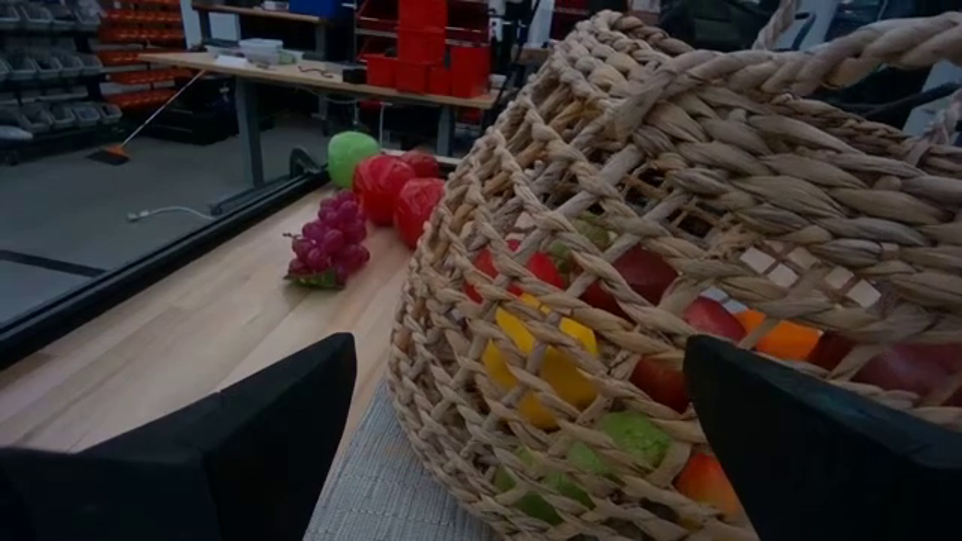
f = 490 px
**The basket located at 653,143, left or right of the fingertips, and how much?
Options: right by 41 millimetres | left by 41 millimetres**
right by 41 millimetres

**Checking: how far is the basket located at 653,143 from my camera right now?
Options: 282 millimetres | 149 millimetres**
149 millimetres

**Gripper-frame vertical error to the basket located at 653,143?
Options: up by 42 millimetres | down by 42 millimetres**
up by 42 millimetres

